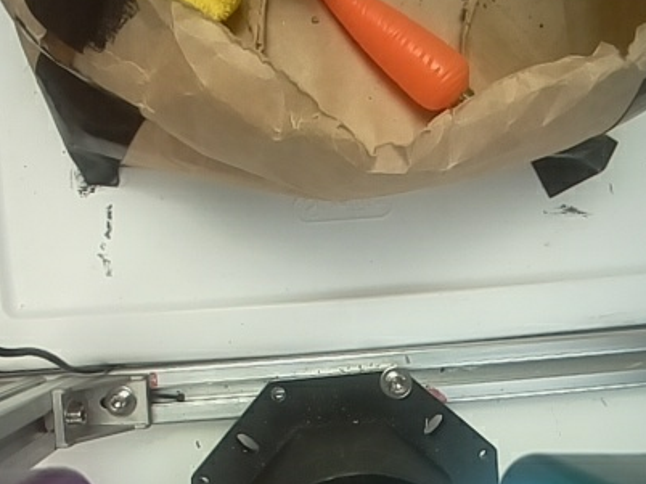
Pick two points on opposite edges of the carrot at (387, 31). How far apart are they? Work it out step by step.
Physical size ≈ 2.5 cm
Edges: (368, 55), (402, 13)
Size in the image = √((402 - 368)² + (55 - 13)²) = 54 px
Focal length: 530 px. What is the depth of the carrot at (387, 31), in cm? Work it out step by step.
Depth = focal length · physical size / size in the image = 530 · 2.5 / 54 = 24.5 cm
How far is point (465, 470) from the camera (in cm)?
28.3
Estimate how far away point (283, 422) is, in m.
0.304
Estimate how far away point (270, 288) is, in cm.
30.5
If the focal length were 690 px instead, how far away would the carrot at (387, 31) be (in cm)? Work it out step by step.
Depth = focal length · physical size / size in the image = 690 · 2.5 / 54 = 31.9 cm
